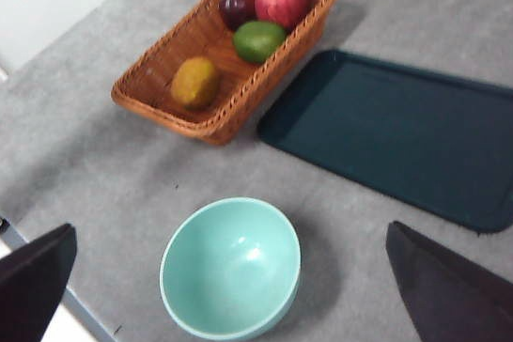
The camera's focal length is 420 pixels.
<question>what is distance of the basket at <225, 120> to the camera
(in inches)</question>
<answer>About 17.7 in.</answer>
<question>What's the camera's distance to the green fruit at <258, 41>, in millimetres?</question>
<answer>The green fruit at <258, 41> sits about 524 mm away.</answer>
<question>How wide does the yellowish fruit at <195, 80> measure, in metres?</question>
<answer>0.056 m, roughly.</answer>
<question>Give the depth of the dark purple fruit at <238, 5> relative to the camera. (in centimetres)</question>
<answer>Looks like 57.9 cm.</answer>
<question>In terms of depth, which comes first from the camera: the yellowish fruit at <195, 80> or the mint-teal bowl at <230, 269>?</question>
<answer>The mint-teal bowl is the nearer one.</answer>
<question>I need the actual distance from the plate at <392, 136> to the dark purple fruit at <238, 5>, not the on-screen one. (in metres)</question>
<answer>Around 0.277 m, point to point.</answer>
